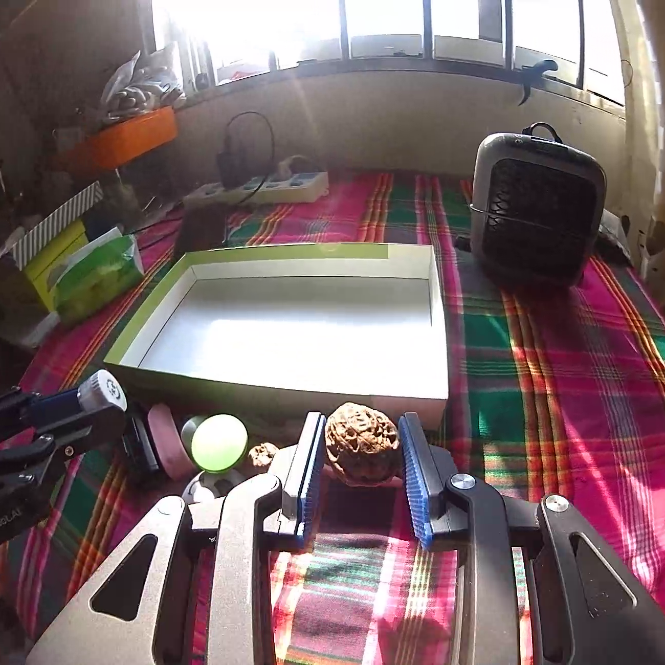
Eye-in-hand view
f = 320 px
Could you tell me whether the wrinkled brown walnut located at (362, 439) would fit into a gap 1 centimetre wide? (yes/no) No
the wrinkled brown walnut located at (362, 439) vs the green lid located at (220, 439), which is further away The green lid
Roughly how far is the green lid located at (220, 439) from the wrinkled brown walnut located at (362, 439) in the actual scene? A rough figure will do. Approximately 9 centimetres
